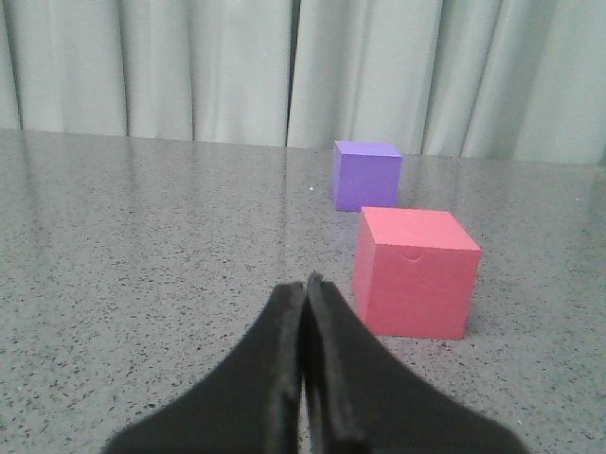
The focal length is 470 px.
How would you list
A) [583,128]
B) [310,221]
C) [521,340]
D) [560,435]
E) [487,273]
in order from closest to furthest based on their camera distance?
[560,435], [521,340], [487,273], [310,221], [583,128]

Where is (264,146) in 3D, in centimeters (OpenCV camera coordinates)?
(-5.9, -9.4, 70.3)

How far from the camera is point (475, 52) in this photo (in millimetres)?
657

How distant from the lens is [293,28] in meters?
0.66

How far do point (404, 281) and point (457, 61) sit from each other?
1.615 feet

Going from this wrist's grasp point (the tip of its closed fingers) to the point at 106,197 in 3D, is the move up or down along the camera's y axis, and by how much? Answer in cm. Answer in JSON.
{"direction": "up", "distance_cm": 4.4}

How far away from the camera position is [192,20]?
0.64m

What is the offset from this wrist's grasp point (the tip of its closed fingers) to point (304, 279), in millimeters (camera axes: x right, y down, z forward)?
(1, 19, 221)

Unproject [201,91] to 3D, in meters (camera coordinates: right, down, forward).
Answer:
(-0.148, -0.169, 0.675)

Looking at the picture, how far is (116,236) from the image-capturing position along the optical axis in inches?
14.96

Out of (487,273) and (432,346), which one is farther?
(487,273)

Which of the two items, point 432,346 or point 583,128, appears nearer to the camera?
point 432,346

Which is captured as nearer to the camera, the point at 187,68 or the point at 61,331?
the point at 61,331

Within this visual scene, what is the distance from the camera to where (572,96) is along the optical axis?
69.2 cm

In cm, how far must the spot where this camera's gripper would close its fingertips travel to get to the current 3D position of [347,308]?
2.4

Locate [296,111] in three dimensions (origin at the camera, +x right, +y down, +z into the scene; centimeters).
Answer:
(-1.0, -14.2, 68.0)

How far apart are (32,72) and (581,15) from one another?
76.8 centimetres

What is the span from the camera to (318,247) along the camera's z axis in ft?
1.28

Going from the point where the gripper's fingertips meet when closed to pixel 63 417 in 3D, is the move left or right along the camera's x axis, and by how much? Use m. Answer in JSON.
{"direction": "left", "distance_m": 0.105}

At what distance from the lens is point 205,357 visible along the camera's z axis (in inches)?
9.88

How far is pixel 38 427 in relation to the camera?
0.20 metres

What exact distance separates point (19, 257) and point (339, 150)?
286mm

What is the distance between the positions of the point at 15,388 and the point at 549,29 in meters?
0.73

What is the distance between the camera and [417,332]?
282 mm

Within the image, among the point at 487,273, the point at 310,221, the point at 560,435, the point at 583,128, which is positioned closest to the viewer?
the point at 560,435

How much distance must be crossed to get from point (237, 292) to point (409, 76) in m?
0.46

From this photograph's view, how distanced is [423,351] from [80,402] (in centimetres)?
18.0
